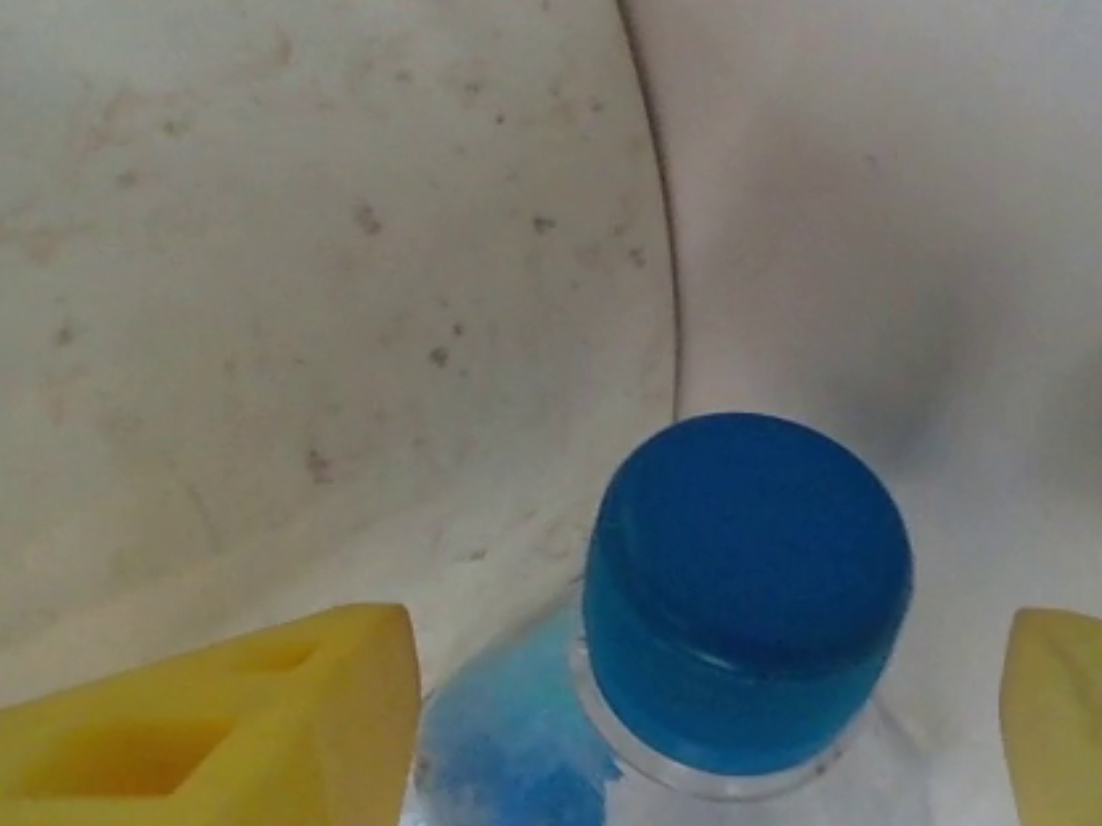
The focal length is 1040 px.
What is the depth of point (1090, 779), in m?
0.075
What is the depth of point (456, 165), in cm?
10.6
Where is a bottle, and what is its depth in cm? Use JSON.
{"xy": [676, 750], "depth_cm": 9.4}
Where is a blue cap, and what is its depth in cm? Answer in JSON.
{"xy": [751, 557], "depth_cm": 9.0}
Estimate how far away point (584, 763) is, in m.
0.110
